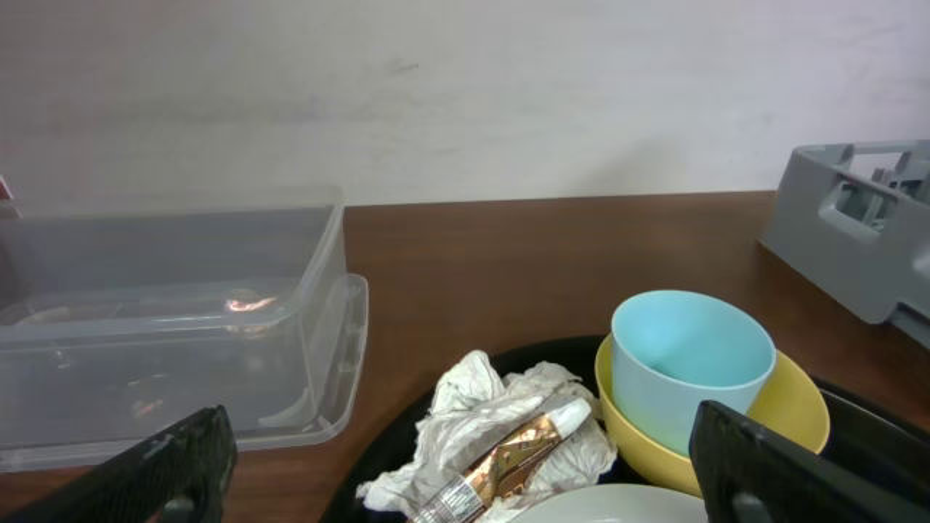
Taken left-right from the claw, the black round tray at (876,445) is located 25.1 cm right.
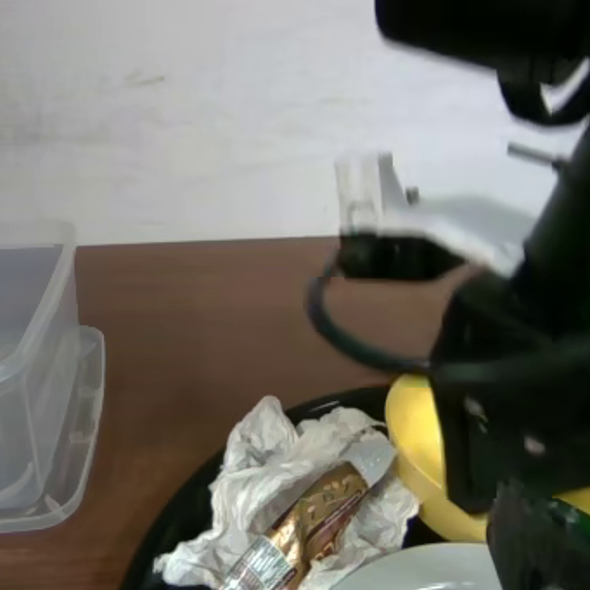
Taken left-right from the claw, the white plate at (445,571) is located 10.1 cm right.
